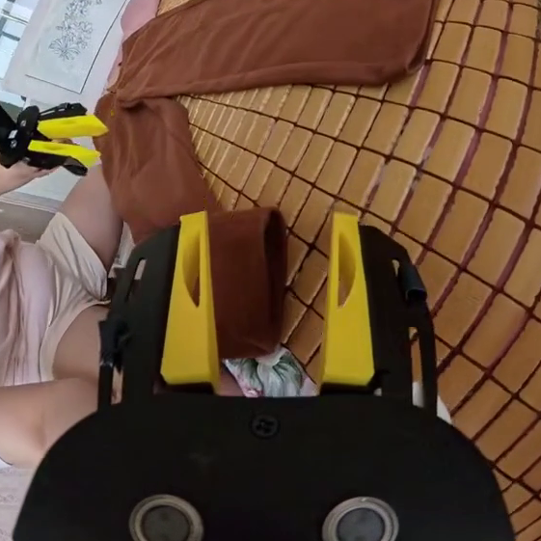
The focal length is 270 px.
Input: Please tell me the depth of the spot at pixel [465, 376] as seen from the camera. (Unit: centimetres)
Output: 12.0 cm.
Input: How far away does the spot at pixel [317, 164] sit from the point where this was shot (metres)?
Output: 0.184 m.
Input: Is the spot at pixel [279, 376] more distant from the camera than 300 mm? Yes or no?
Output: No.
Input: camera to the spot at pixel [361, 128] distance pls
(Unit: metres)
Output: 0.160 m.
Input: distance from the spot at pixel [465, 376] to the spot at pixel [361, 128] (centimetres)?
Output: 16.5 cm.
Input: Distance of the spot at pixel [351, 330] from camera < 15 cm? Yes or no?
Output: Yes.
